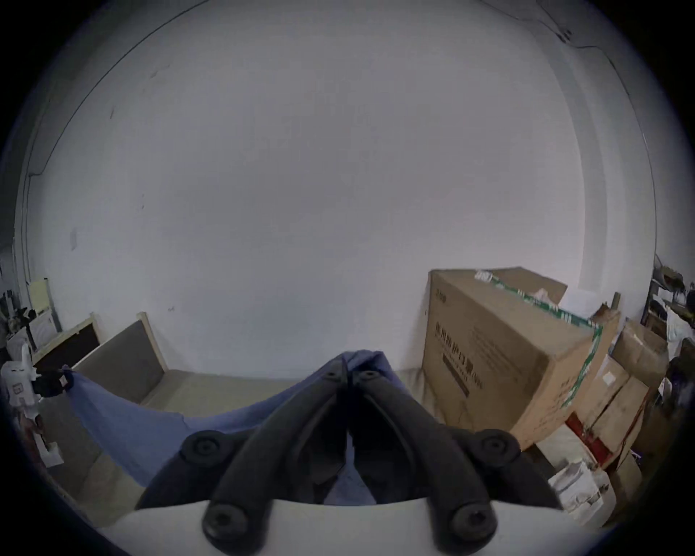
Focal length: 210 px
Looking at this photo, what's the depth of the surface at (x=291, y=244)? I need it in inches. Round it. 30 in
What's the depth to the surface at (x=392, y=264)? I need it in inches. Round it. 31 in
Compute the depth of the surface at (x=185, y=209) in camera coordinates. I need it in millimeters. 679 mm
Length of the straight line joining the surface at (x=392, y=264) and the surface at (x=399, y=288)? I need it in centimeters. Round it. 10 cm
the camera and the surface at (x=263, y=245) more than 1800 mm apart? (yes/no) no
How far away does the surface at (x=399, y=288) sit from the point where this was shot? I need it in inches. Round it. 32 in
